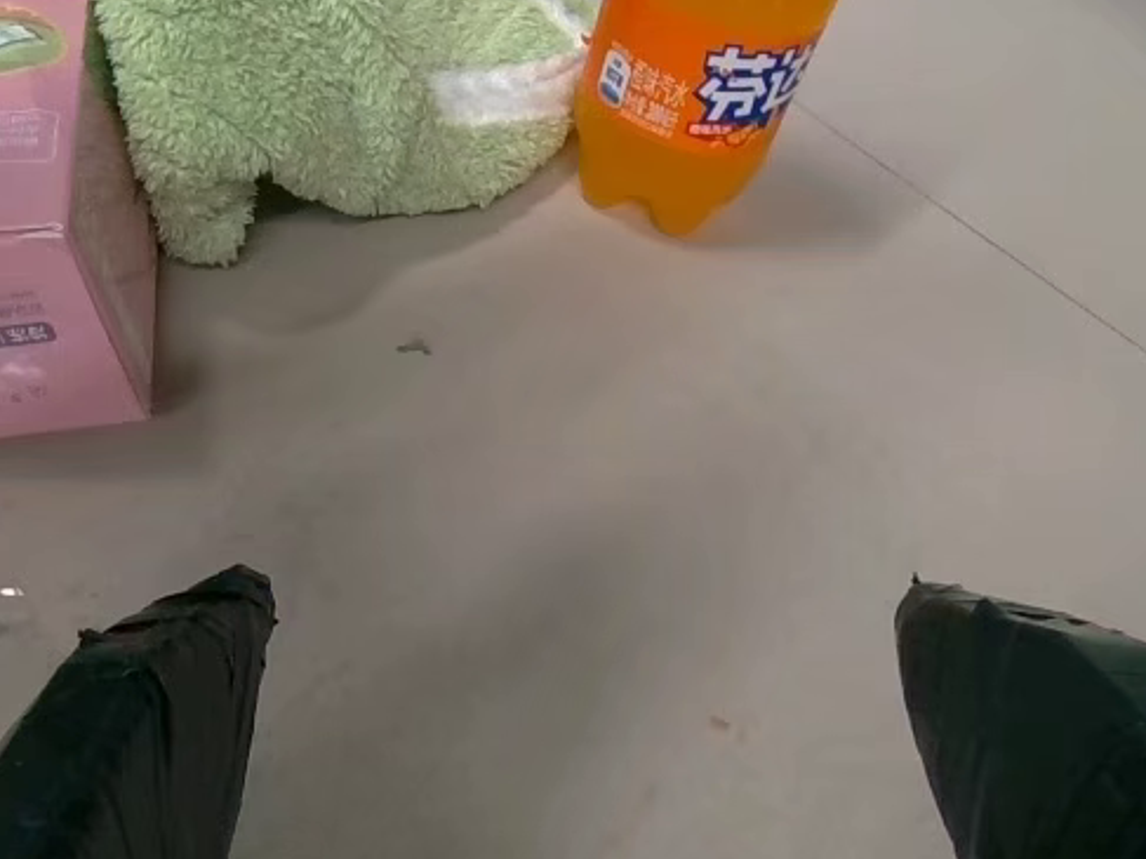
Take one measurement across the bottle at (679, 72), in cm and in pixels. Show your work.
Actual span ~ 5.6 cm
Opposite edges: (591, 38), (784, 113)
Span in the image = sqrt((784 - 591)**2 + (113 - 38)**2) = 207 px
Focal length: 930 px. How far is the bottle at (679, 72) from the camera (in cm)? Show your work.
Depth = focal length * actual span / span in the image = 930 * 5.6 / 207 = 25.2 cm
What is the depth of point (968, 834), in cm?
8.6
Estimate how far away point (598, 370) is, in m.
0.243
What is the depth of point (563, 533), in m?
0.210
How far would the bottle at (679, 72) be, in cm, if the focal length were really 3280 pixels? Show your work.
Depth = focal length * actual span / span in the image = 3280 * 5.6 / 207 = 88.7 cm
